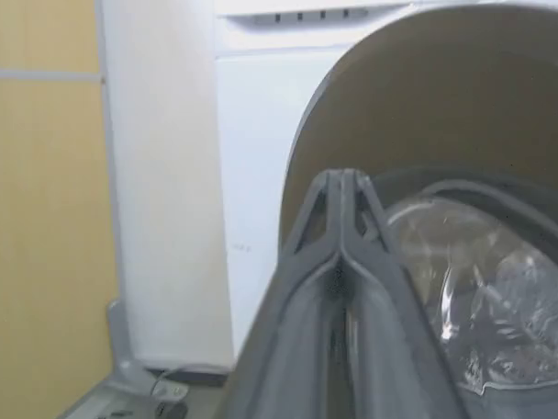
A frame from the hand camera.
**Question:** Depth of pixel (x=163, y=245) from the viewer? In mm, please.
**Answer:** 1122 mm.

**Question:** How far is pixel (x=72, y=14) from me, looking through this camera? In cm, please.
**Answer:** 95.8 cm.

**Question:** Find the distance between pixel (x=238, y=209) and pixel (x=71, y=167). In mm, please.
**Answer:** 668 mm.

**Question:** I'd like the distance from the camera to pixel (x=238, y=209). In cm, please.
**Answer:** 46.3 cm.

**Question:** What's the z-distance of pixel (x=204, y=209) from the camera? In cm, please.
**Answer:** 107.0 cm.

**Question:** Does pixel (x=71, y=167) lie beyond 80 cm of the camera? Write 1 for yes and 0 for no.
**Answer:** 1

